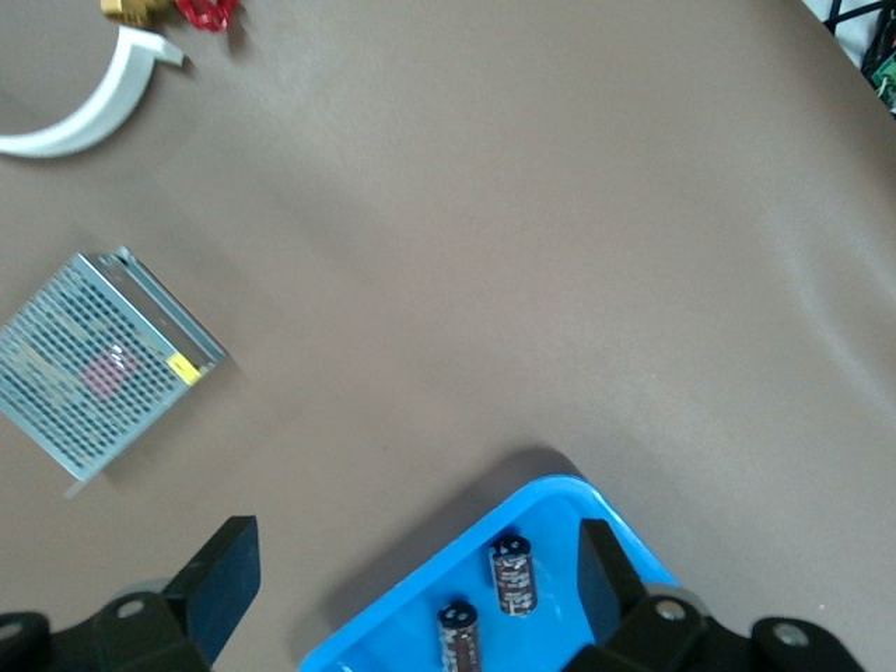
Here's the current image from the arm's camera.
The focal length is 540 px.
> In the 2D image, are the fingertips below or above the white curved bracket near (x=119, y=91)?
Below.
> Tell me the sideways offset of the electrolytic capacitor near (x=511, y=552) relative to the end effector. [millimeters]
51 mm right.
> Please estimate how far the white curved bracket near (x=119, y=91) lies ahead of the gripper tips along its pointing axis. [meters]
0.172 m.
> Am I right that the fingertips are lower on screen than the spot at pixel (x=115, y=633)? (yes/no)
No.
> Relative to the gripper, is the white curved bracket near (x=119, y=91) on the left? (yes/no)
Yes.
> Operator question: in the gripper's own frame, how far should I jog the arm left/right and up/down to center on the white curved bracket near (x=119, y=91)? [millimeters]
187 mm left, 196 mm up.
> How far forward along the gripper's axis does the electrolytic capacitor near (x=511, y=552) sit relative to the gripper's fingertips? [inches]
7.9 in.
